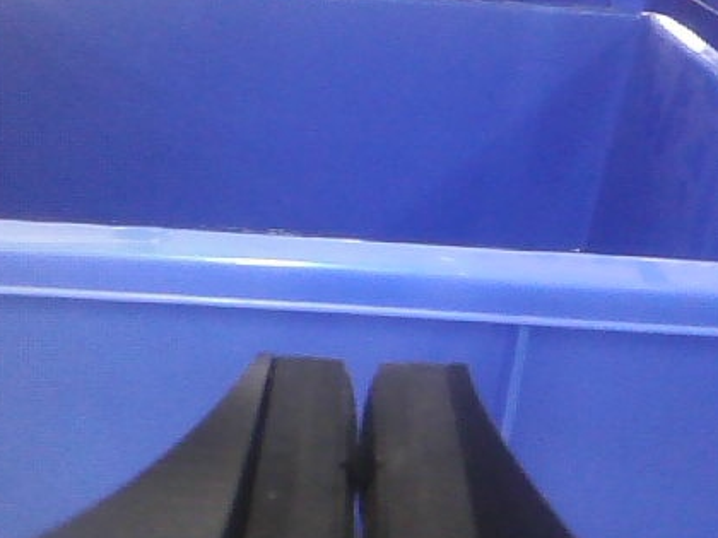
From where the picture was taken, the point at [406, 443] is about 9.5 centimetres away.
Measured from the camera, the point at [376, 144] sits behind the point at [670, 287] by 32.3 centimetres.
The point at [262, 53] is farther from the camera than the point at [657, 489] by 24.1 centimetres.
